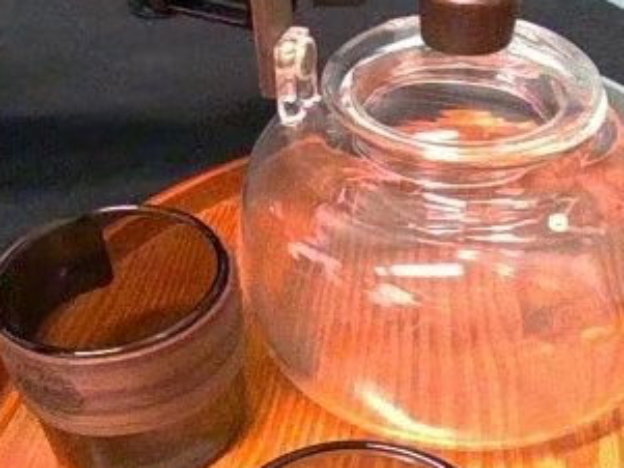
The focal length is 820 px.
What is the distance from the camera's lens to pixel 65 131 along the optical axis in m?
0.430

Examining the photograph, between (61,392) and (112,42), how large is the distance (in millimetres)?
347

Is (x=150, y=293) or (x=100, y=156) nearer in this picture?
(x=150, y=293)

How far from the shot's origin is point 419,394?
0.743ft

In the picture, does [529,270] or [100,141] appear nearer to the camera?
[529,270]

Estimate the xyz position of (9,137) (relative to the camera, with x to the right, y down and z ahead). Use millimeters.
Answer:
(-155, -49, 430)

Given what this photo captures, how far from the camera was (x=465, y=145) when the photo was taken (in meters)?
0.215

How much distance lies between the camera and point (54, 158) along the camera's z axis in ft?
1.343

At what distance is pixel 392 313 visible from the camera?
22.0cm

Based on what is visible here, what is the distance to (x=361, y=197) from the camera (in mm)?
222

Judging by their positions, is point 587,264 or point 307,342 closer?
point 587,264

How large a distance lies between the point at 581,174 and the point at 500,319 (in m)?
0.043

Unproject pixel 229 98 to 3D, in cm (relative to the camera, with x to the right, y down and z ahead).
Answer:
(-4.4, -7.1, 44.9)

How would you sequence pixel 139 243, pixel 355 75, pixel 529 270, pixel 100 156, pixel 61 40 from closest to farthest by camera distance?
pixel 529 270 < pixel 355 75 < pixel 139 243 < pixel 100 156 < pixel 61 40

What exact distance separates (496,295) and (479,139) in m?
0.040

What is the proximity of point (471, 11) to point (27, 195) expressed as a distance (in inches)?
9.56

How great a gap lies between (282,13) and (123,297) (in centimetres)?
10.3

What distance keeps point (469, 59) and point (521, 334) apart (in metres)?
0.075

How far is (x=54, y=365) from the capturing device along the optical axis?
0.678 feet

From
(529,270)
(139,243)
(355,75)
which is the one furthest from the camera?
(139,243)

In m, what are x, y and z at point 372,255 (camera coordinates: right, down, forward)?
(0.016, 0.006, 0.219)

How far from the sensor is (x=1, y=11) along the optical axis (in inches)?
22.60

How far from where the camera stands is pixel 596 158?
8.57 inches
